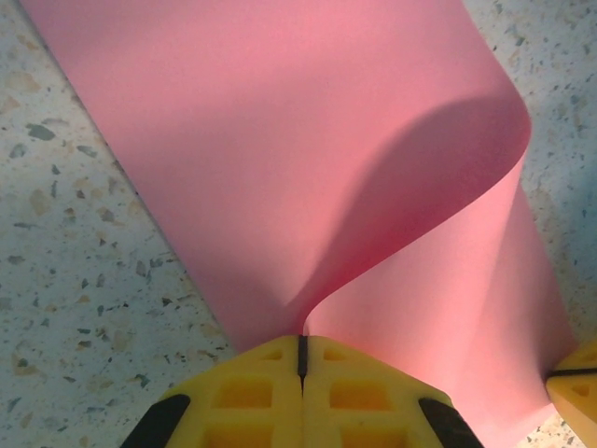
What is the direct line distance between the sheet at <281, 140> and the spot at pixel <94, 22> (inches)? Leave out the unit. 1.9
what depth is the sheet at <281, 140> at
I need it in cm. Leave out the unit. 9.0
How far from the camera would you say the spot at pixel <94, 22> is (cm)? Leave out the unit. 7.7
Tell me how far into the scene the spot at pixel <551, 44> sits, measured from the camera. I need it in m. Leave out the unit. 0.110
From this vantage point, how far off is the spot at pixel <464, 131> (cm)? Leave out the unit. 10.4
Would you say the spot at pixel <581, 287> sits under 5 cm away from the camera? Nope.
